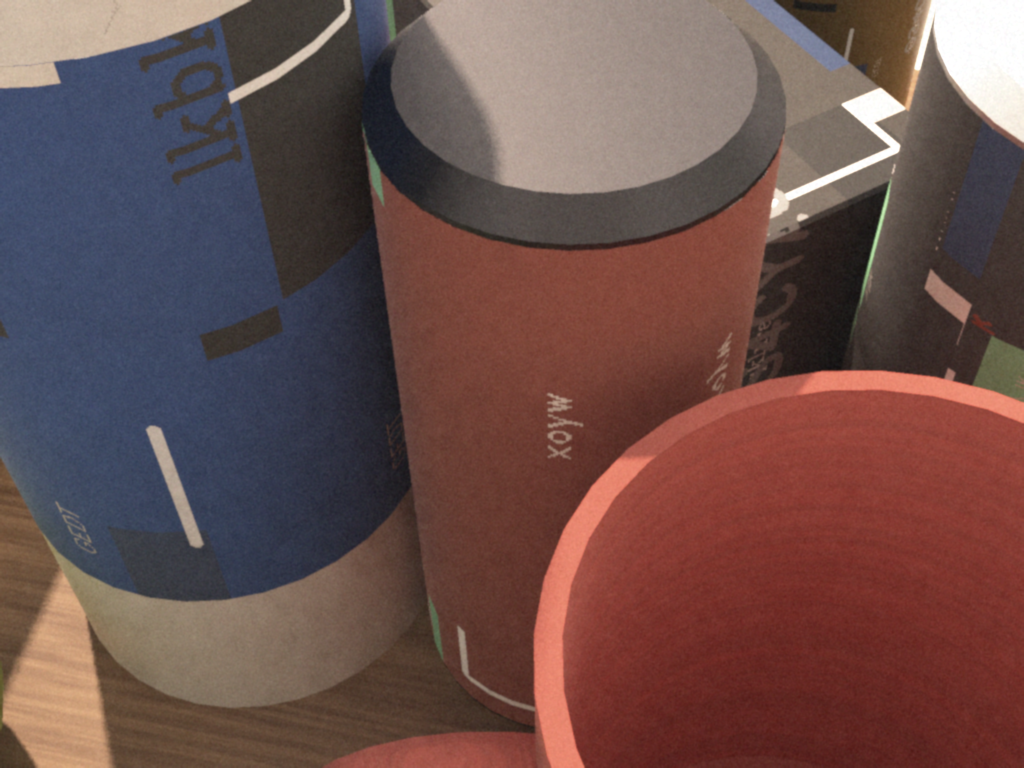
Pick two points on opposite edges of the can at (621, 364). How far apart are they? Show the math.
True size ≈ 4.9 cm
Edge pixels: (395, 364), (744, 364)
Size in pixels = 744 − 395 = 349 px
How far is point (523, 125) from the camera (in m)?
0.157
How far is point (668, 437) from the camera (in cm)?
15.7
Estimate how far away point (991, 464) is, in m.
0.165
